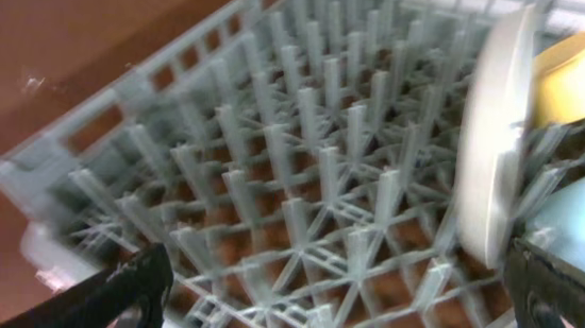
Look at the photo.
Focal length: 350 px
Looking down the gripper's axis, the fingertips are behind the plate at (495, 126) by 10.1 centimetres.
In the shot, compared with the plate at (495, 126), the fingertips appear lower.
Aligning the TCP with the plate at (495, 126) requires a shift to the right.
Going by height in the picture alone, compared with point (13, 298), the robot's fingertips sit higher.
